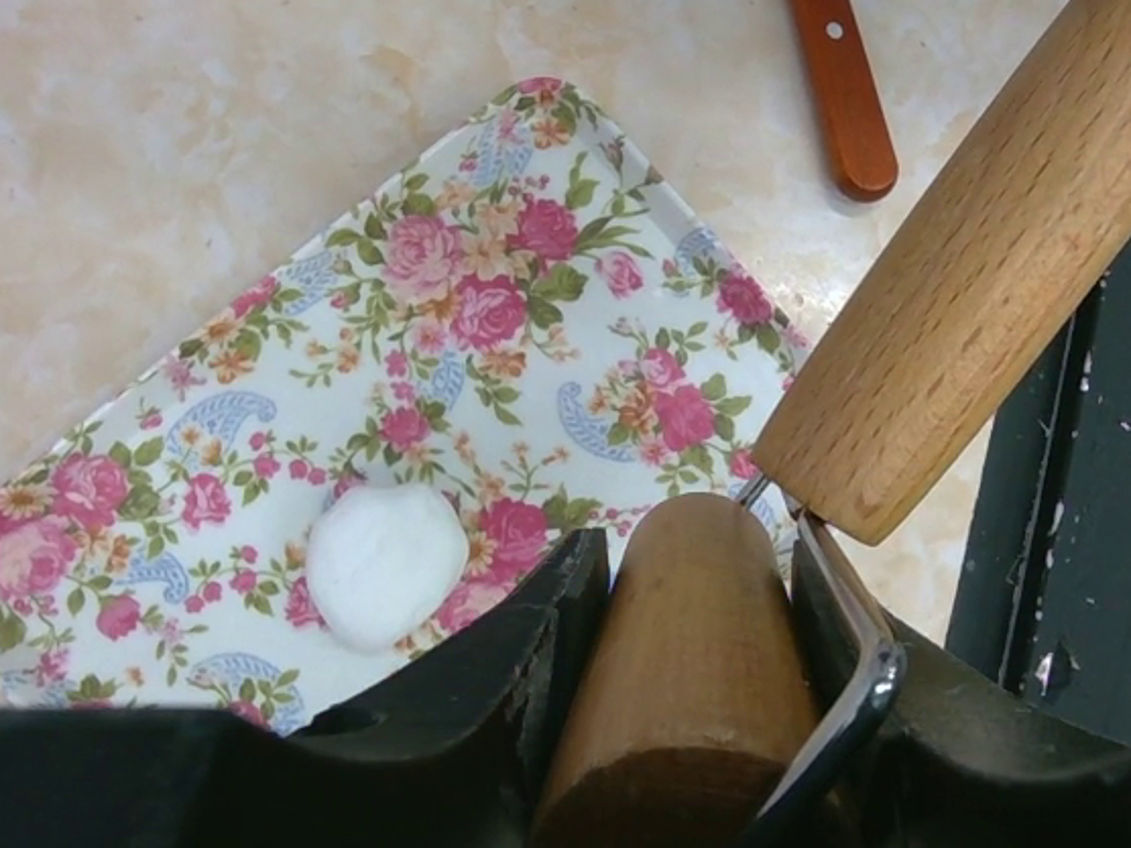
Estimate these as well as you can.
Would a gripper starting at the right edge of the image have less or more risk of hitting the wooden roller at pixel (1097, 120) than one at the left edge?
more

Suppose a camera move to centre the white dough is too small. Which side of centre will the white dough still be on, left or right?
left

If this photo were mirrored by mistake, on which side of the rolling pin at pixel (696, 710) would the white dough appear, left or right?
right

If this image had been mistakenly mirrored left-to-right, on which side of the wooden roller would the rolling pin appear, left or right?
right

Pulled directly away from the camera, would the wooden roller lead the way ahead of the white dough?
no

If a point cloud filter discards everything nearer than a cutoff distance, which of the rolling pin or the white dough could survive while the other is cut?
the white dough

